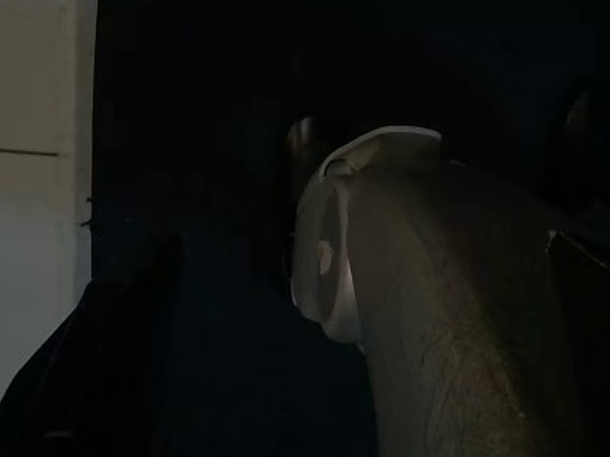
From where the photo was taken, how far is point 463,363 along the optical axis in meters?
0.107

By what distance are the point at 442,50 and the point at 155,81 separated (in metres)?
0.264

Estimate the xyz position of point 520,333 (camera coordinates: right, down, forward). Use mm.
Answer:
(37, 18, 104)

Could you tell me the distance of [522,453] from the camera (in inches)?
3.59

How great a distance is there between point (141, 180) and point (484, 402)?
50.4 cm

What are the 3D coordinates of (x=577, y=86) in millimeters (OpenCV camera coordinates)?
(267, -140, 571)

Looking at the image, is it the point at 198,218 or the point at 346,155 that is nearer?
the point at 346,155

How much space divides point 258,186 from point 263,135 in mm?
49

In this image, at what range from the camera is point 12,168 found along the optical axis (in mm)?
551

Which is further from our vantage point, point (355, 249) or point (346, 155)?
point (346, 155)

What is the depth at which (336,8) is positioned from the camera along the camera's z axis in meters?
0.528

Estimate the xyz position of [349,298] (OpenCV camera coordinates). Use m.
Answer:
(0.019, 0.030, 0.260)

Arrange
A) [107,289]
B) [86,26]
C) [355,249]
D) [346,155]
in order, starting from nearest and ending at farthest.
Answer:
[107,289], [355,249], [346,155], [86,26]

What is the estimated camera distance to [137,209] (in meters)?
0.571

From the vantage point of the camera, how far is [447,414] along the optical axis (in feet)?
0.344

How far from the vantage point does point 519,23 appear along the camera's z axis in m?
0.547

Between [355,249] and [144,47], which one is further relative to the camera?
[144,47]

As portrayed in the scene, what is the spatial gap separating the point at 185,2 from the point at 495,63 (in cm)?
29.0

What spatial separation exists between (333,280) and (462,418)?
6.79 inches

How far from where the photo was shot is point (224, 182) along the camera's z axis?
22.44 inches

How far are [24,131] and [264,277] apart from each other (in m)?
0.256

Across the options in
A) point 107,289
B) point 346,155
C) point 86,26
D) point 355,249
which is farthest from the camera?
point 86,26

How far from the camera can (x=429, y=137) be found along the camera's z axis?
0.277 m
